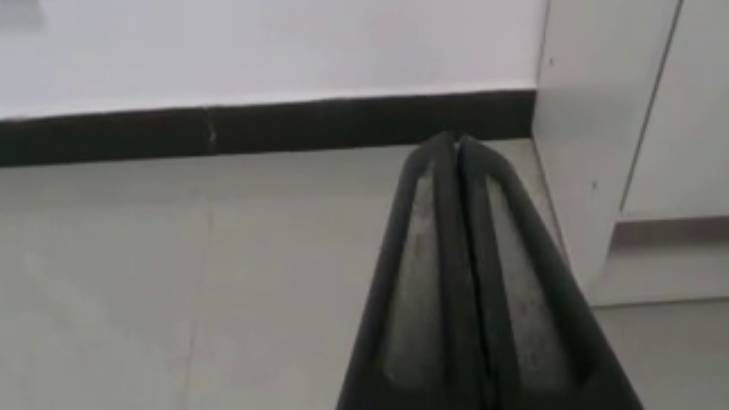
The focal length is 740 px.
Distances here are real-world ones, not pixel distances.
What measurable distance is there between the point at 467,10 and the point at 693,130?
258 millimetres

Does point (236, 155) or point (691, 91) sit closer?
point (691, 91)

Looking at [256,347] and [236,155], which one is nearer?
[256,347]

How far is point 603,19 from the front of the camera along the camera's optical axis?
20.50 inches

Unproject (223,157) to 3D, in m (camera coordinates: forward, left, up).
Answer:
(0.752, 0.142, 0.048)

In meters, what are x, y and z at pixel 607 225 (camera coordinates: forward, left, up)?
(0.546, -0.180, -0.015)

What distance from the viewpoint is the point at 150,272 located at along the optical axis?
26.19 inches

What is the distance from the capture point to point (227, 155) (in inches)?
29.55

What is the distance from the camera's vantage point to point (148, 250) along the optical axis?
2.238ft

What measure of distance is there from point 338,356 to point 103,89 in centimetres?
33.4

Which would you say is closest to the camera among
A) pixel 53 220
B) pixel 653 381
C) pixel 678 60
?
pixel 678 60

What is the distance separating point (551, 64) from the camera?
664 millimetres

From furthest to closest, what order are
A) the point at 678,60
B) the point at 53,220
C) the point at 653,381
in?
the point at 53,220 → the point at 653,381 → the point at 678,60

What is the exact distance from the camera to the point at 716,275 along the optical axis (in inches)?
24.48

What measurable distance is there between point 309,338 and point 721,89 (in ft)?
1.191

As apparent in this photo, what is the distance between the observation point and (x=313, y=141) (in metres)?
0.747

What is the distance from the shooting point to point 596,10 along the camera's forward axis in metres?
0.530

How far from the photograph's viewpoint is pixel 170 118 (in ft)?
2.359

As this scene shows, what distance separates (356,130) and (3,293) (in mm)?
351

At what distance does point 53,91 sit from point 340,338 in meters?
0.356

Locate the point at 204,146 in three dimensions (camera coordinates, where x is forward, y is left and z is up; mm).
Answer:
(742, 158, 58)

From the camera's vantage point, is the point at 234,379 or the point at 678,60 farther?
the point at 234,379

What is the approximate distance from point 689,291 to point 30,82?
615 mm
